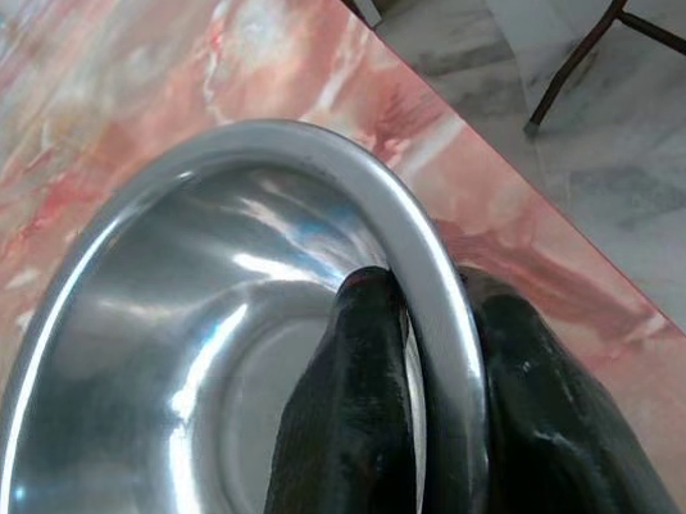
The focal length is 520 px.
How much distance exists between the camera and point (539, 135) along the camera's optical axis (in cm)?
103.7

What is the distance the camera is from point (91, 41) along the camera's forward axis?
36.1 cm

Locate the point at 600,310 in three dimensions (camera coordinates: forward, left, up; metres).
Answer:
(0.107, -0.055, -0.012)

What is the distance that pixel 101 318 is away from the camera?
0.470ft

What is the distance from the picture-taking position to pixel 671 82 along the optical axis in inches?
36.33

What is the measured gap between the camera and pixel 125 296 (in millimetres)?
145

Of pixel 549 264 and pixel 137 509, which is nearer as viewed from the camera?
pixel 549 264

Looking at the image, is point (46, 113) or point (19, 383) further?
point (46, 113)

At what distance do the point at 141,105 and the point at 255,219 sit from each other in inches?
6.71

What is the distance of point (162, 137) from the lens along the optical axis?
242mm

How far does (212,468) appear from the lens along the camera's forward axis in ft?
0.475

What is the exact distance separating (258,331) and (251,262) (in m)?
0.021

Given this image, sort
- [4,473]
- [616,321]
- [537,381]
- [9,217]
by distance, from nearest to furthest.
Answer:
1. [537,381]
2. [616,321]
3. [4,473]
4. [9,217]

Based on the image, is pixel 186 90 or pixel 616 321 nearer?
pixel 616 321

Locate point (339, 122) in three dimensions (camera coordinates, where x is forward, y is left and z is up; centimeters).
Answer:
(17.7, 0.1, 4.7)

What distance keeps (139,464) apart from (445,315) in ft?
0.368

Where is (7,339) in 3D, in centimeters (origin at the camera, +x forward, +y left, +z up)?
(23.9, 15.4, -3.8)

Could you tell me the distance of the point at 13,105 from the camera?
39.2 cm

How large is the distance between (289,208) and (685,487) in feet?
0.331

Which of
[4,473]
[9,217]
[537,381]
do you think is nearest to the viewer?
[537,381]

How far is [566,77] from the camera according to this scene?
3.119 feet

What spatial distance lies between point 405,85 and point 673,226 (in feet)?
2.764
